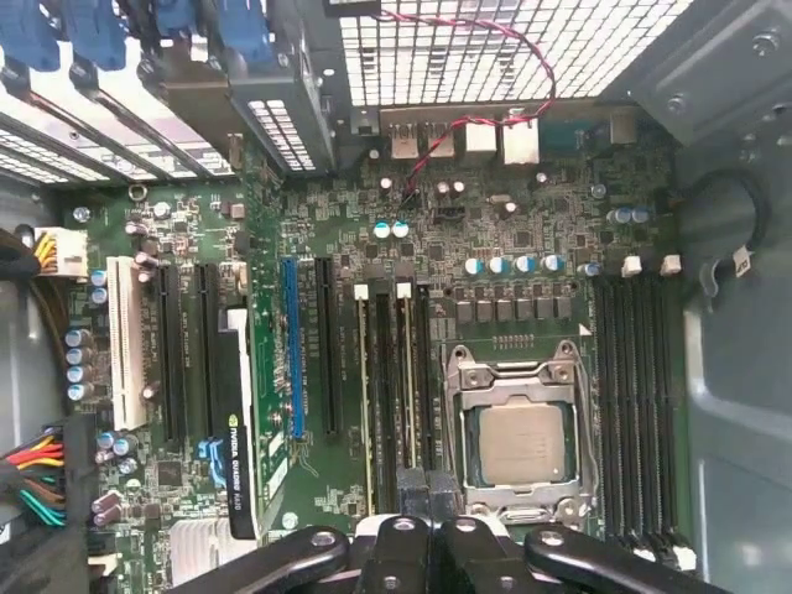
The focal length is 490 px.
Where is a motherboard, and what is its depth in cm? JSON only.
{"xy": [292, 343], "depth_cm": 24.7}
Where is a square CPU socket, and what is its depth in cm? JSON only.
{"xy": [521, 433], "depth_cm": 24.9}
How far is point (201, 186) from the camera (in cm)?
25.5
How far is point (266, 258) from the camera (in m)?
0.21
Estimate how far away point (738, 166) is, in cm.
21.1
